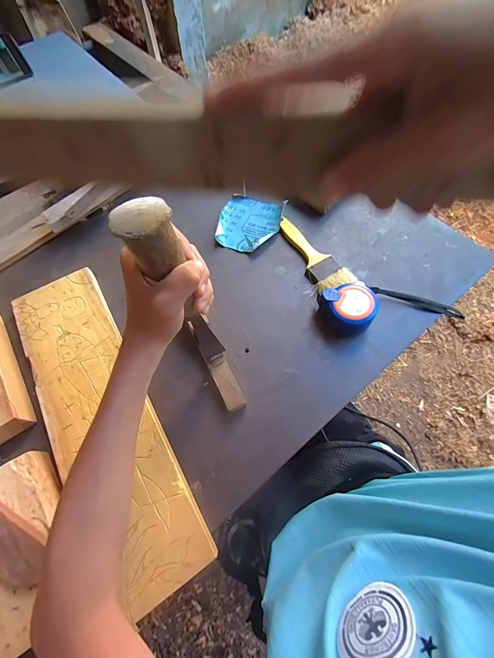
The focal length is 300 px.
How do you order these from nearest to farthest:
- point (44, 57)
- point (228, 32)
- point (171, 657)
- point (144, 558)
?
1. point (144, 558)
2. point (44, 57)
3. point (171, 657)
4. point (228, 32)

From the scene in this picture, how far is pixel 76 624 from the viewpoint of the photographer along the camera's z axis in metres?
0.198

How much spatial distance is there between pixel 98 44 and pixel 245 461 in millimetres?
1080

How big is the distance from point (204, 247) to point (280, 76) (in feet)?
1.134

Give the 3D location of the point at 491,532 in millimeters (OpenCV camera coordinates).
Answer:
(164, 136, 201)

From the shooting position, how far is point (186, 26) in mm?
1019

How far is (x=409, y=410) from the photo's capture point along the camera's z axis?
3.388ft

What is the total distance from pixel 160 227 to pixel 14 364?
13.33 inches

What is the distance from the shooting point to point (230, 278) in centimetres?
44.5

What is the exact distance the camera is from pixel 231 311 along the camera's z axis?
42.4 cm

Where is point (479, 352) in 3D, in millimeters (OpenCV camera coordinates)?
(831, 86, 1074)

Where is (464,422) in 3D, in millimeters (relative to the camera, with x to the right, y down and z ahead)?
(736, 316, 1019)

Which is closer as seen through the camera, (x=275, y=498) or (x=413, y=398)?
(x=275, y=498)

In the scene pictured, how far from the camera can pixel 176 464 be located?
0.334 metres

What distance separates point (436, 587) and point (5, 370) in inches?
18.37

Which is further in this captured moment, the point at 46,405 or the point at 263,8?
the point at 263,8

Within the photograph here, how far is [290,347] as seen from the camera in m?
0.400

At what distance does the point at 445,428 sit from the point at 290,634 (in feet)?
3.321

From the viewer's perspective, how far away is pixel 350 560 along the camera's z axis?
24.5cm

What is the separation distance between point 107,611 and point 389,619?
0.188 metres

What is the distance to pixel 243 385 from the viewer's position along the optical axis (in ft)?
1.245

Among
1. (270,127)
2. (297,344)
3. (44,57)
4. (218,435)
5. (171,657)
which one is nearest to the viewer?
(270,127)

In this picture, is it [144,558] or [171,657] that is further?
[171,657]
